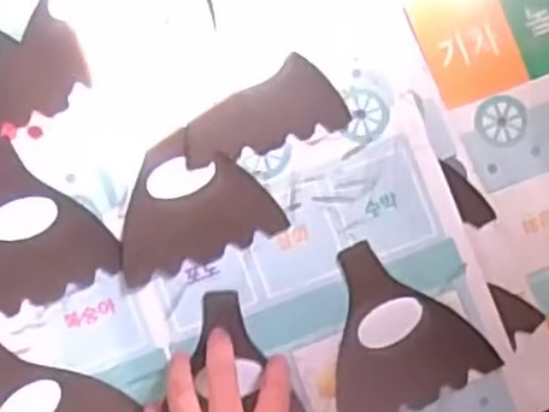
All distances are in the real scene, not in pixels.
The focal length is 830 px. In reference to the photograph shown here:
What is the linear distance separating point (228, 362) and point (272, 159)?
0.151m

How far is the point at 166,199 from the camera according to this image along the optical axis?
1.990 ft

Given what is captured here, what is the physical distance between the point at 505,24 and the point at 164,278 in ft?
1.047

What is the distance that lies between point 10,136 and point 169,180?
4.77 inches

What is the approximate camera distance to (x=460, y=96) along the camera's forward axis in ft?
2.027

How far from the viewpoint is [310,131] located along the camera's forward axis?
61.2 centimetres

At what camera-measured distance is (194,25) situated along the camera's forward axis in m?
0.611

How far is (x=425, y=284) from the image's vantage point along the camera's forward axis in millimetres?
603

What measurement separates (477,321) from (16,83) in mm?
381

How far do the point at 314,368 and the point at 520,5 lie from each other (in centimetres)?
31.3

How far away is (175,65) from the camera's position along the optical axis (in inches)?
23.98

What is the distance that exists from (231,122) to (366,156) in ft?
0.337

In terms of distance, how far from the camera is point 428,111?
61.3 centimetres

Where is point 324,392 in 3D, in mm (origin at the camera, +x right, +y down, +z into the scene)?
(36, 135, 601)

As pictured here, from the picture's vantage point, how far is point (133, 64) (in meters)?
0.609

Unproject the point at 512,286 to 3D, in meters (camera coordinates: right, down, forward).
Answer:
(0.174, 0.059, 0.604)

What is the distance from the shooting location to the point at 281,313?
60.6 centimetres

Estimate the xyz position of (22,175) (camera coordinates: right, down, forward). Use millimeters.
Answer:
(-185, -23, 608)
